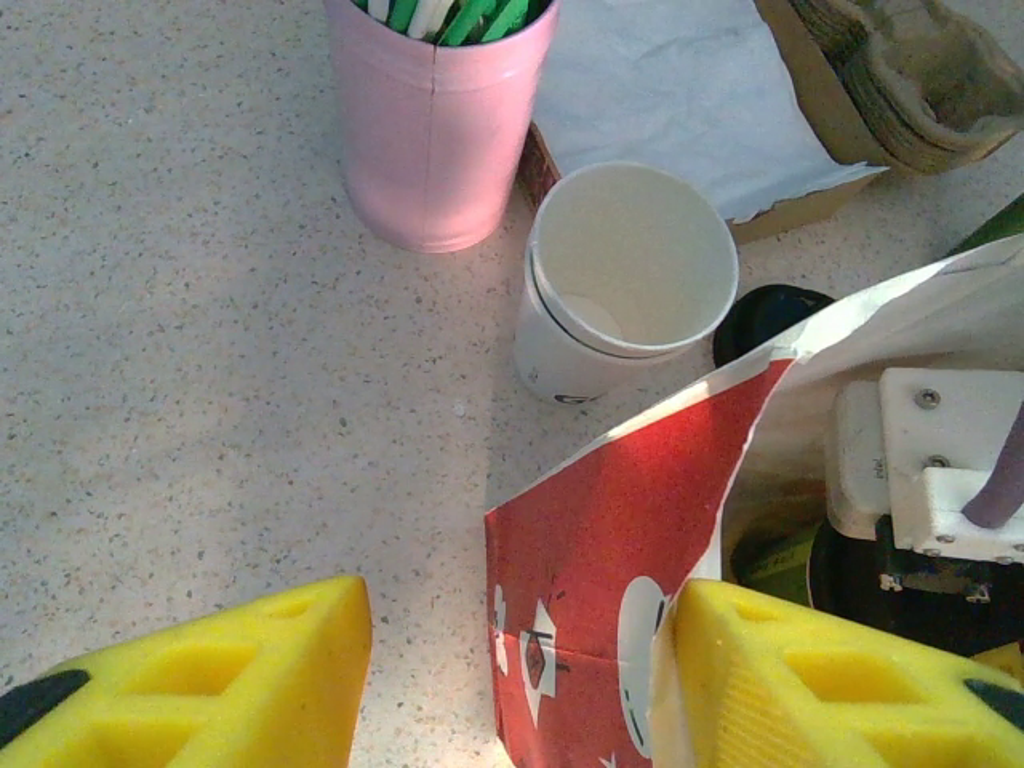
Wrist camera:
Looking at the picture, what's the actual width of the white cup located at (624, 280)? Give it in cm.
9
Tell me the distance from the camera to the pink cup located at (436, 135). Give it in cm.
28
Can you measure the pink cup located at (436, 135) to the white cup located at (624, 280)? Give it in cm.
12
